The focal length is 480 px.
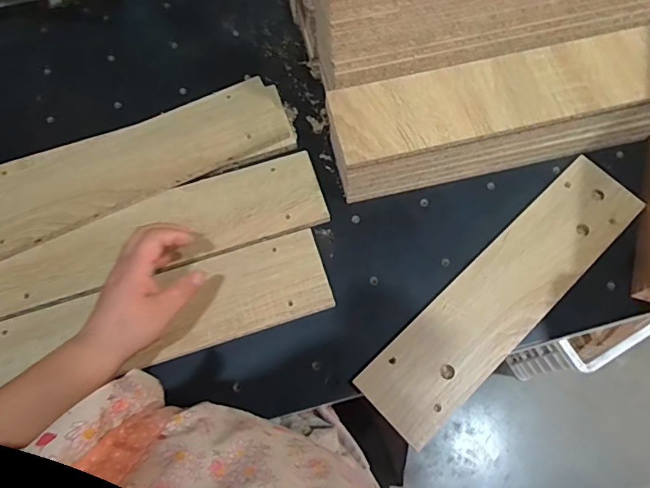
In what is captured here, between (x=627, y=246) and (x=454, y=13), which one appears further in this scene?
(x=627, y=246)

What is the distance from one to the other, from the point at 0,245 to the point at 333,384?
0.393 meters

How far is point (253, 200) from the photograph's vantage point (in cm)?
55.5

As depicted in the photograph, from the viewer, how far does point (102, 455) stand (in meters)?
0.282

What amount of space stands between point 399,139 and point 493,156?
0.403 feet

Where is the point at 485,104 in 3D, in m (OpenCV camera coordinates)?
(0.170, -0.147, 0.501)

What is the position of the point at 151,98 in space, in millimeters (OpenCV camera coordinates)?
(-223, -188, 627)

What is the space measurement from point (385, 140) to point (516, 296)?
8.45 inches

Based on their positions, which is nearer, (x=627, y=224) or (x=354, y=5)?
(x=354, y=5)

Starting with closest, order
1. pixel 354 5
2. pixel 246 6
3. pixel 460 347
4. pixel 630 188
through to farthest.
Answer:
pixel 354 5, pixel 460 347, pixel 630 188, pixel 246 6

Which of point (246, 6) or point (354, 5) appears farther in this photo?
point (246, 6)

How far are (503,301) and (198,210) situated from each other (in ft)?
1.153

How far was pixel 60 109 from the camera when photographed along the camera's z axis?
622mm

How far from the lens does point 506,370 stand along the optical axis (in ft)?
4.438

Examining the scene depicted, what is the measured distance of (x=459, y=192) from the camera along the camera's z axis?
55.6 centimetres

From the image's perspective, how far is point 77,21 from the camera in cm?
66.7

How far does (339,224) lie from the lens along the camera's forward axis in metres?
0.554

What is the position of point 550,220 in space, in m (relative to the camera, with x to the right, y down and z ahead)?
(0.254, -0.026, 0.530)

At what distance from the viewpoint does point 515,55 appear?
516mm

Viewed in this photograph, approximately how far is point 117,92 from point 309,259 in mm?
347

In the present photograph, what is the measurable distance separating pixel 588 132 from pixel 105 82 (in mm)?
598

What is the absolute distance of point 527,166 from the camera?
56.2cm

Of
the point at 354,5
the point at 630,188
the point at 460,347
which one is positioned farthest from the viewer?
the point at 630,188
